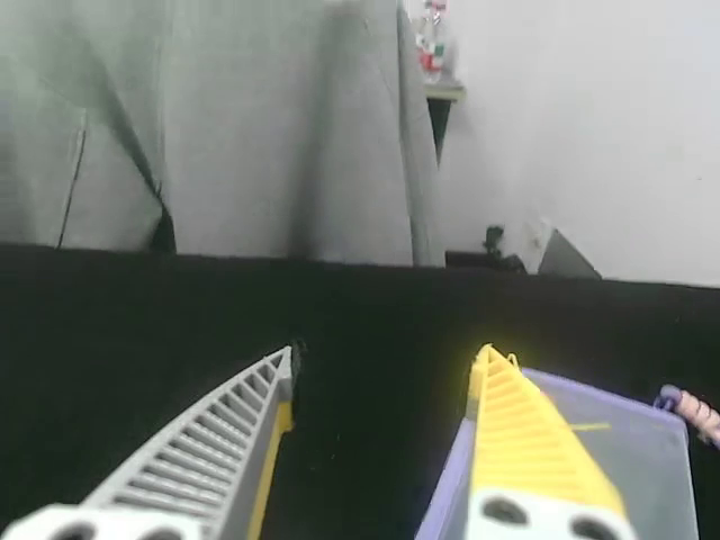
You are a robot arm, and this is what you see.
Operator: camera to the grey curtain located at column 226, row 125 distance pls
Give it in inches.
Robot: The distance between the lens and the grey curtain located at column 226, row 125 is 21.9 inches.
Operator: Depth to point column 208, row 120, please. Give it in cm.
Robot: The z-distance from the camera to point column 208, row 120 is 55.2 centimetres.
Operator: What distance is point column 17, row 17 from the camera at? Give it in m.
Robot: The depth of point column 17, row 17 is 0.488 metres.
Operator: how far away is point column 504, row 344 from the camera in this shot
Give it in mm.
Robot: The distance from the camera to point column 504, row 344 is 410 millimetres.
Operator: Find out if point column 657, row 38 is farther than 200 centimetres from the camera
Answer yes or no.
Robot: No.
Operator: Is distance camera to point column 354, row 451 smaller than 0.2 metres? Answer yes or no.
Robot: No.
